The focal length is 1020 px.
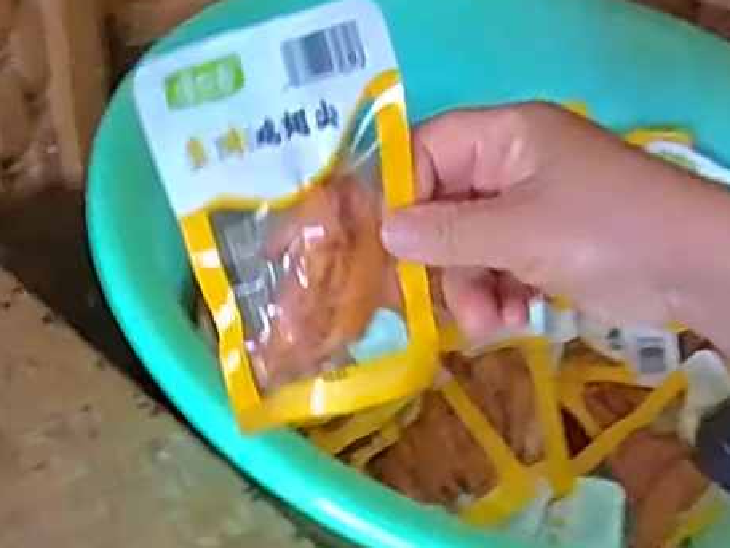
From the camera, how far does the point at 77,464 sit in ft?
1.567

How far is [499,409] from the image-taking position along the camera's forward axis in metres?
0.577

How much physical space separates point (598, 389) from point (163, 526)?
27.1cm

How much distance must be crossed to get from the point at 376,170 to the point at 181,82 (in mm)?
71

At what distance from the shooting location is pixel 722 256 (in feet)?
1.064

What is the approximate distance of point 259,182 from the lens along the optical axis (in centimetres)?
34.3

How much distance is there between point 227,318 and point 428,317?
0.245 ft

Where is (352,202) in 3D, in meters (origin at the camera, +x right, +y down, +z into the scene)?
(-0.005, -0.024, 0.351)

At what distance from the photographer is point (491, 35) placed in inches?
28.64

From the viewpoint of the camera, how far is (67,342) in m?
0.529

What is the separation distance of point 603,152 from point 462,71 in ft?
1.321

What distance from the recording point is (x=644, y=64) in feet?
2.363

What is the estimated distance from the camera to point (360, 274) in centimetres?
35.9

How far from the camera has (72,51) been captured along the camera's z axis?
62.0 cm

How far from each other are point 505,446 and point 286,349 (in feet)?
0.753

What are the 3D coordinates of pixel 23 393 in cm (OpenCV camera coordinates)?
(-17.3, 6.0, 50.2)

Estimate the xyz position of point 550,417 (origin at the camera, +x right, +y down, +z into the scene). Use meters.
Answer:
(0.100, 0.079, 0.564)

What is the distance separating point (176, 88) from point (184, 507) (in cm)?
22.1
